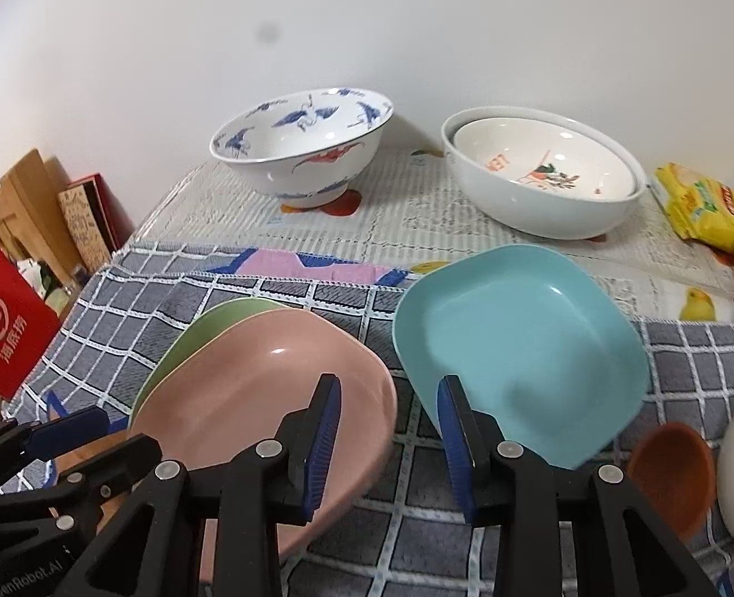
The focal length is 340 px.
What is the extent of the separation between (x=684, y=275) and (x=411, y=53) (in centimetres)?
37.2

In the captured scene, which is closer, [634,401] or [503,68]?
[634,401]

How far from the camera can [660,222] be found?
0.278m

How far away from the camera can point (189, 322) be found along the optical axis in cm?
23.8

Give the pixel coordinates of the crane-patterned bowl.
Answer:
(305,147)

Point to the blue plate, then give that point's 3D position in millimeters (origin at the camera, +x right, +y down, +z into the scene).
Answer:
(522, 347), at (98, 31, 200)

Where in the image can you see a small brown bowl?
[672,481]

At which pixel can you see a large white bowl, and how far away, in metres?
(544, 203), 0.209 metres

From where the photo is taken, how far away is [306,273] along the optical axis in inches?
9.98

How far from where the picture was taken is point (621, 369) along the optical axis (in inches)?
6.60

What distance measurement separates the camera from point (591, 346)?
18.6 centimetres

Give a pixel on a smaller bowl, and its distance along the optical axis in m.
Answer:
(544,164), 0.323 m

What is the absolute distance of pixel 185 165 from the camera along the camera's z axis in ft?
1.543

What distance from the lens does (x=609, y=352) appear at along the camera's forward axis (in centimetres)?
17.6

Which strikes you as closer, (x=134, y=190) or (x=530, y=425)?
(x=530, y=425)

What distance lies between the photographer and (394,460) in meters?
0.168

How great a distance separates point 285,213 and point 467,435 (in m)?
0.299

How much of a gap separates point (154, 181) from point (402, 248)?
0.502 m

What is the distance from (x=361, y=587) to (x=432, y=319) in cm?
16.3

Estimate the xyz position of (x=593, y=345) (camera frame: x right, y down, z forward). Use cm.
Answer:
(14.5, 3.1, 18.5)

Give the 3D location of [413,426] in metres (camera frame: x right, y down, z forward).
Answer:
(0.025, 0.070, 0.179)

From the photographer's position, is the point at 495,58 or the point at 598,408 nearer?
the point at 598,408
